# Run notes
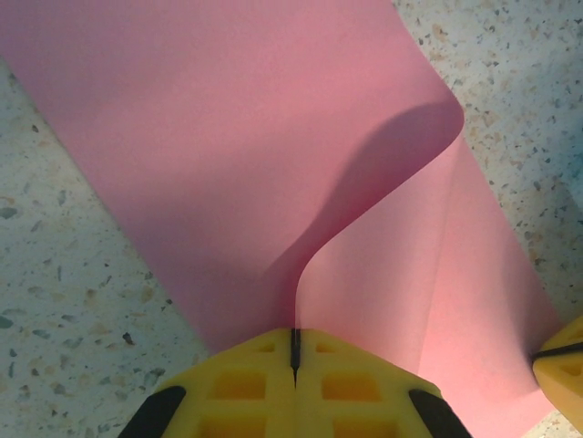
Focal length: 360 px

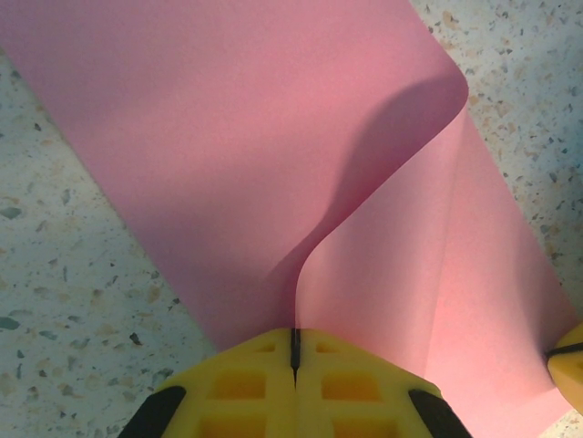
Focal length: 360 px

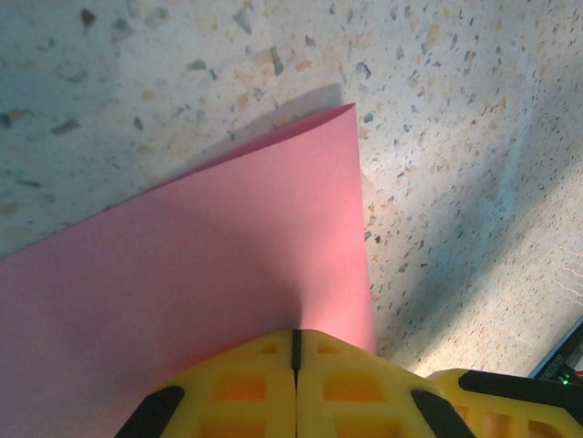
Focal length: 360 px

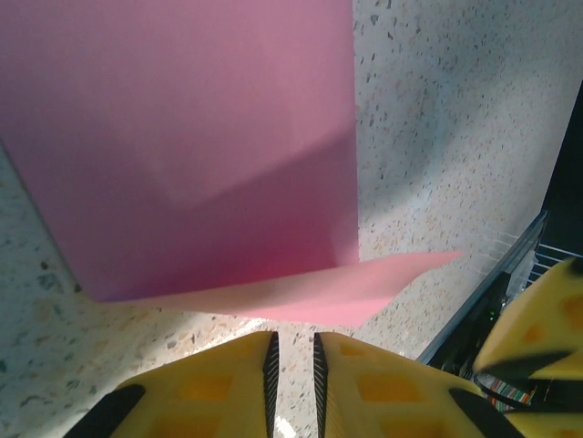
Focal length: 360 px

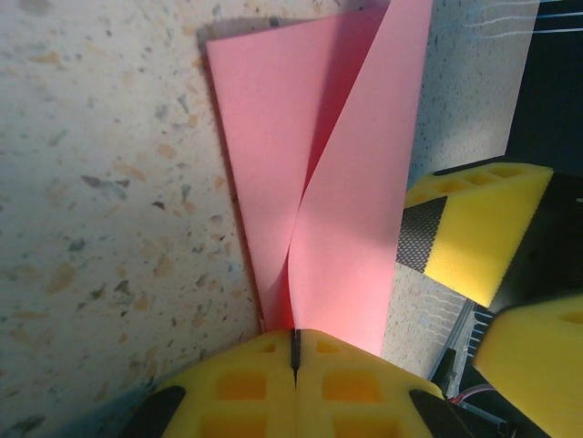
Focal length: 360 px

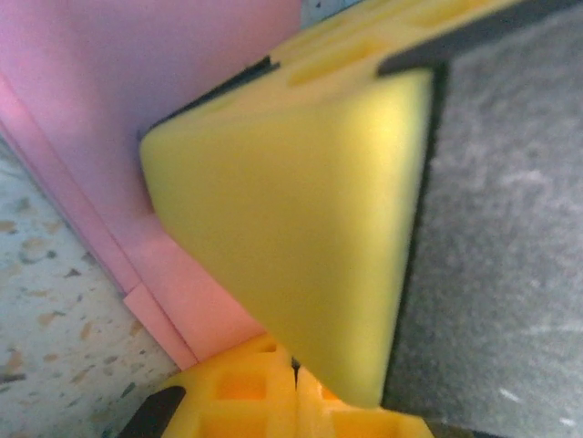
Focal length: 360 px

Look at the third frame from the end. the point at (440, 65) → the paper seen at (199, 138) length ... 13 cm.
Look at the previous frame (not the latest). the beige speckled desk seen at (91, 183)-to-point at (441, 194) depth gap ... 8 cm.
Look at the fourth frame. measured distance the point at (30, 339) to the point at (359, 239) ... 12 cm.
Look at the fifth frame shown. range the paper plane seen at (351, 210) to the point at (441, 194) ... 4 cm.
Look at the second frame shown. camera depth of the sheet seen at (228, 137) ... 9 cm.
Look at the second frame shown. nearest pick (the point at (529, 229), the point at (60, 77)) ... The point at (60, 77).
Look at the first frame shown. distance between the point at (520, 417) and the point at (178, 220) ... 12 cm.
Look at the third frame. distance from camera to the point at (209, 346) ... 8 cm.
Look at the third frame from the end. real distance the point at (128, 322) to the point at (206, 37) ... 7 cm.
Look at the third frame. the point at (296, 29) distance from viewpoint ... 6 cm.
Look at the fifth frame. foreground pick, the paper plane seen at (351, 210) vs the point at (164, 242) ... The point at (164, 242).
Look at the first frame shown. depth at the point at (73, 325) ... 9 cm.
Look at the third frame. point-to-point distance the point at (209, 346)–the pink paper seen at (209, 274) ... 2 cm.
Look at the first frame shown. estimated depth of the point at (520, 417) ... 11 cm.
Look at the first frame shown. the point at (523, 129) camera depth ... 11 cm.
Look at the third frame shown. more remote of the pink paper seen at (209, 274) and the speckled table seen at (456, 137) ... The speckled table.
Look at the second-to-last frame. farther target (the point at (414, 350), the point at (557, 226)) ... The point at (414, 350).
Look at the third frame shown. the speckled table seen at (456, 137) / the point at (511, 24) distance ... 3 cm.
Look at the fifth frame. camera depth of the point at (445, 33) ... 16 cm.
